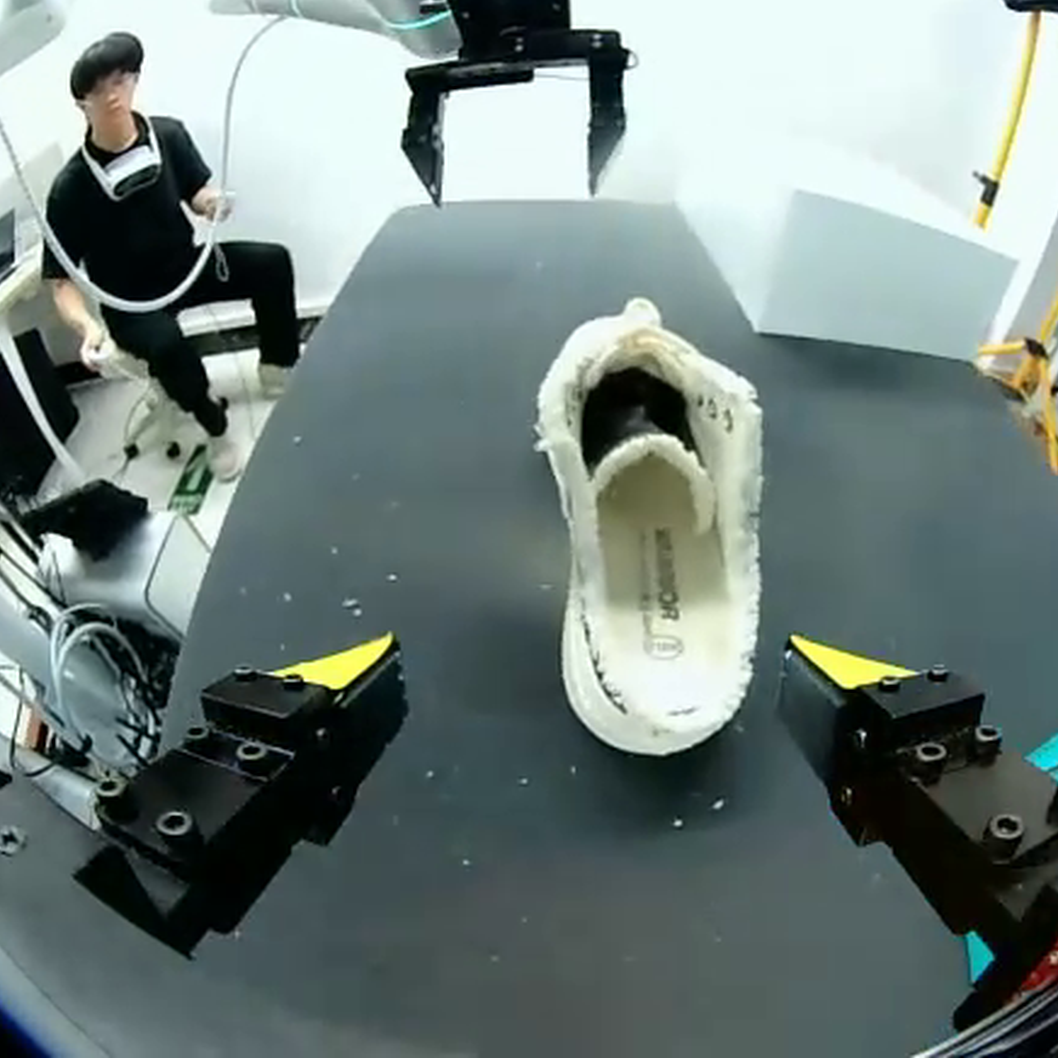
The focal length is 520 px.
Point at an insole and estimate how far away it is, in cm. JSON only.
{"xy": [668, 590], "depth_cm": 22.5}
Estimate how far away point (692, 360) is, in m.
0.242
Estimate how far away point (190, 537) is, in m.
0.790
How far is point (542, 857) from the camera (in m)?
0.158
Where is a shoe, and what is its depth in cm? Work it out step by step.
Position in the image: (651, 428)
Edges: (569, 526), (755, 526)
Span in the image = 755 - 569 = 186 px
Actual span: about 7.4 cm
Distance from the camera = focal length * actual span / span in the image = 520 * 7.4 / 186 = 20.7 cm
